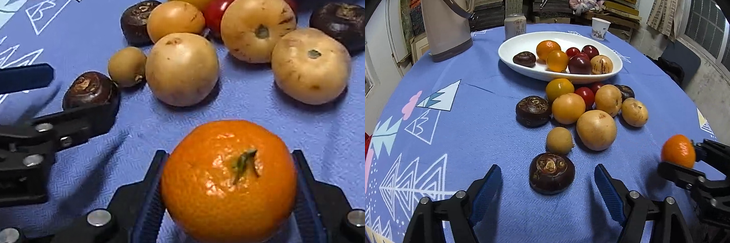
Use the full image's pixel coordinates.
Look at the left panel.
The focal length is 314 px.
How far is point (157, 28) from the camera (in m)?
0.207
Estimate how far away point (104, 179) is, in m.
0.167
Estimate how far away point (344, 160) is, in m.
0.147
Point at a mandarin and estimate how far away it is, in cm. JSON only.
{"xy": [229, 183], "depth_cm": 9.2}
